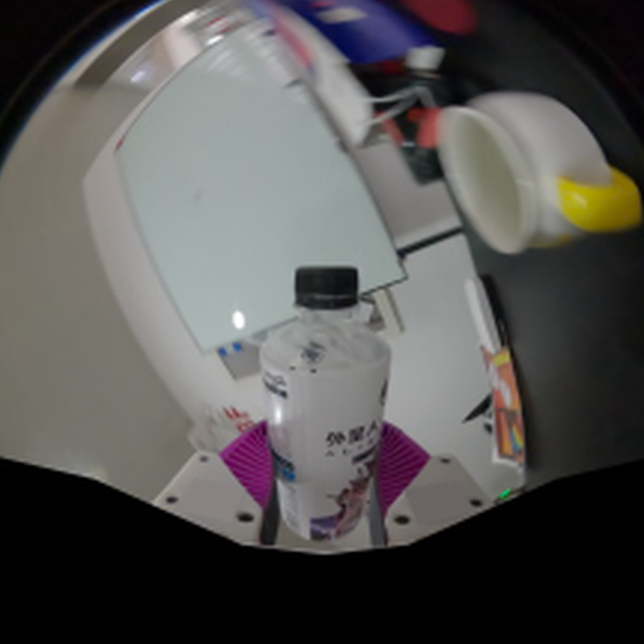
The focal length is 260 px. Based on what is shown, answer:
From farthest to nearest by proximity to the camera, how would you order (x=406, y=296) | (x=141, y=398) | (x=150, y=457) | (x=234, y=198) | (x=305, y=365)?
1. (x=141, y=398)
2. (x=150, y=457)
3. (x=406, y=296)
4. (x=234, y=198)
5. (x=305, y=365)

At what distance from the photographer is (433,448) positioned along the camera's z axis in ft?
4.996

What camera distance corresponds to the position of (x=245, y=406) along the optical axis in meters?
1.622

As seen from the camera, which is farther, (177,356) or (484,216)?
(177,356)

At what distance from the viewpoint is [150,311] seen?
1.457 metres

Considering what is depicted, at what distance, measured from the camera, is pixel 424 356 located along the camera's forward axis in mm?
1279

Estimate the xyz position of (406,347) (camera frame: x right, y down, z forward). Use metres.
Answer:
(0.432, 0.130, 1.277)

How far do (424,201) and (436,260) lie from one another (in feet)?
0.915

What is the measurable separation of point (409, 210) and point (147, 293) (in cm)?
158.8

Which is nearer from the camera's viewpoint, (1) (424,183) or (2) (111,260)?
(1) (424,183)

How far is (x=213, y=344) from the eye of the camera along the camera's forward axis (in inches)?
40.95

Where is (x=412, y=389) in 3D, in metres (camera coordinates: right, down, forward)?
(0.507, 0.376, 1.366)

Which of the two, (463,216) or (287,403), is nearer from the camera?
(287,403)

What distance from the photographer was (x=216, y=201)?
29.72 inches

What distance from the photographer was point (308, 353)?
0.100 m

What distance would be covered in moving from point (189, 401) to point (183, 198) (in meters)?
1.501

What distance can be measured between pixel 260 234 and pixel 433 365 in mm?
1070

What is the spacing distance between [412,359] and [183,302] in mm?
1137

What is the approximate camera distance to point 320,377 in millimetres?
94

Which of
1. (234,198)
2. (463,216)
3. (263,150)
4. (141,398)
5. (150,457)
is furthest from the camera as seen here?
(141,398)

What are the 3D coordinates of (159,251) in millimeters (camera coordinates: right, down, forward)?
(-688, -293, 916)

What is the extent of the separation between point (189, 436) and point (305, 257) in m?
1.393

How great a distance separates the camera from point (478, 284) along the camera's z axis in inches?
14.30
